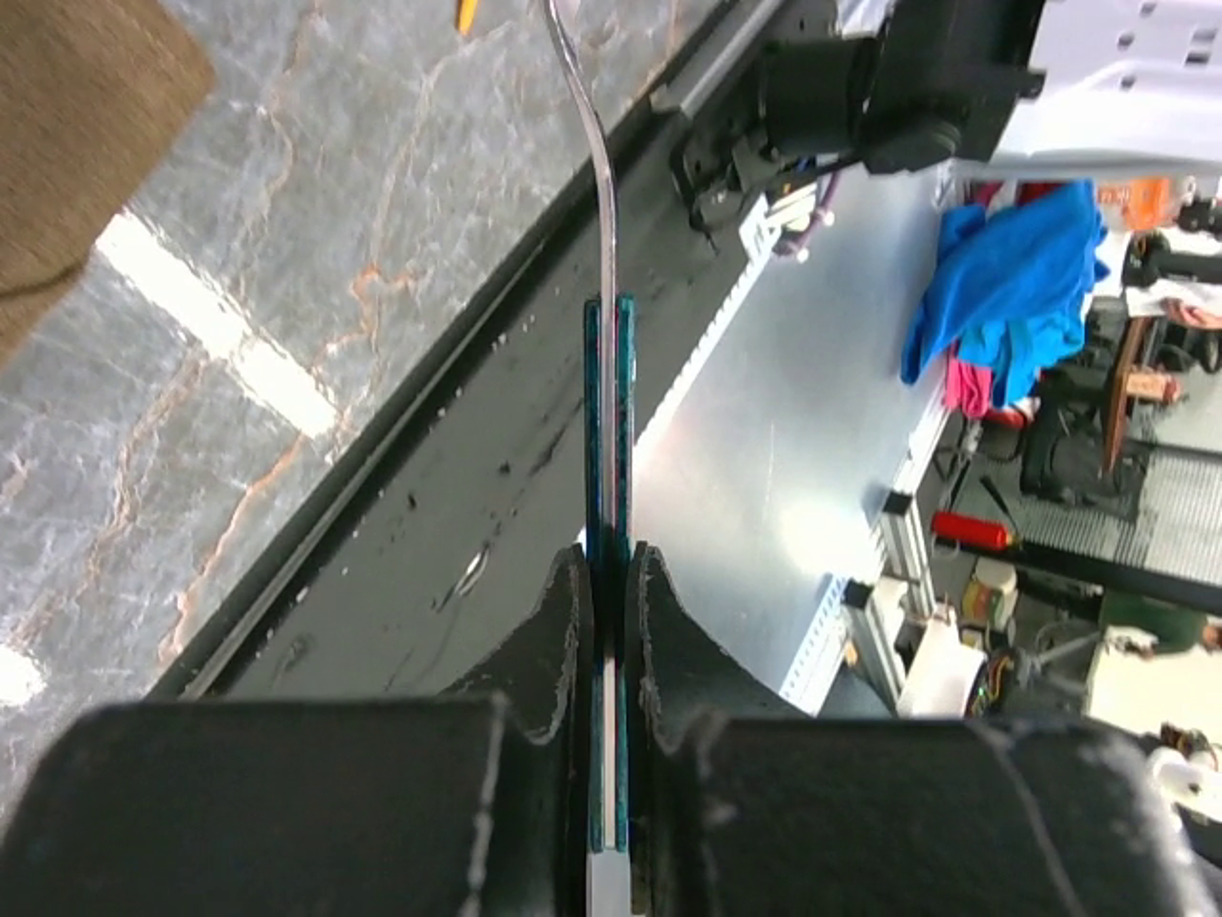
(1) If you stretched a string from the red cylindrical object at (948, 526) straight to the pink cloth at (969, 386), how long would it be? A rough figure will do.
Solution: roughly 3468 mm
